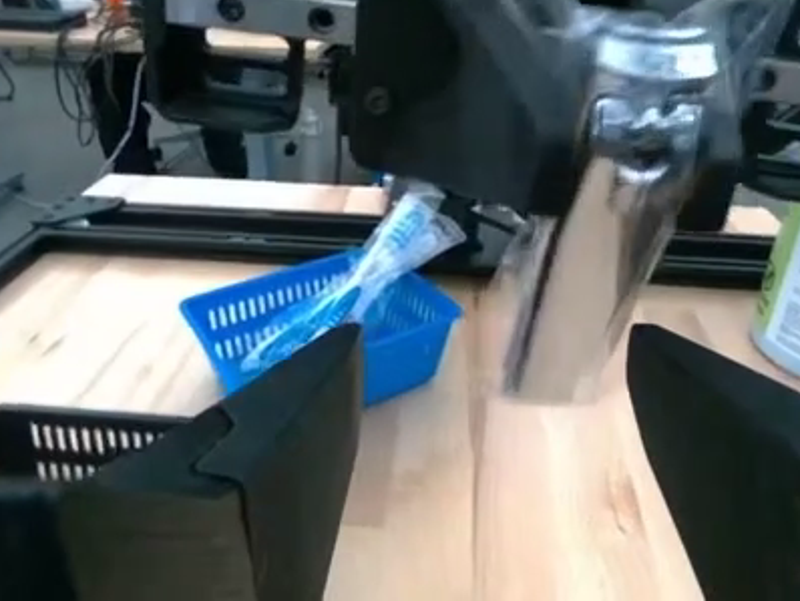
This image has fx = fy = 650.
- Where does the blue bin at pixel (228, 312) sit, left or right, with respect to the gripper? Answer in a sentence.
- Compared with the jaws, the blue bin at pixel (228, 312) is off to the left.
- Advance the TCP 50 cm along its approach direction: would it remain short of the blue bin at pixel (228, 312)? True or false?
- False
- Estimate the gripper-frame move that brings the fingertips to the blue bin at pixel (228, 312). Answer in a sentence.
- It's 15.6 cm left, 13.8 cm down and 30.2 cm forward in the gripper's frame.
